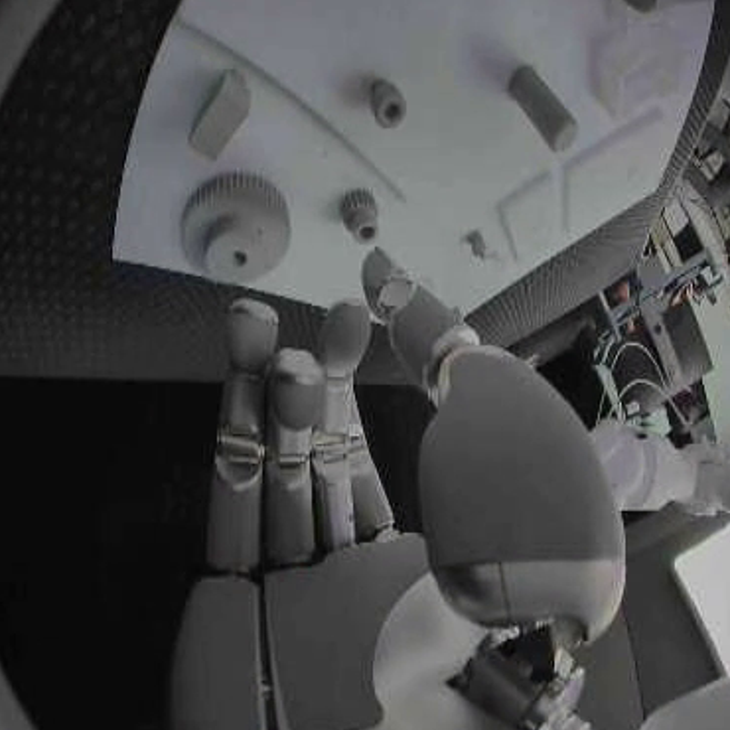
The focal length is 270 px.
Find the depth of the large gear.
11.8 cm
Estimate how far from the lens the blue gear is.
There isn't a blue gear in this view.
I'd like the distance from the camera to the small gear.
15.0 cm
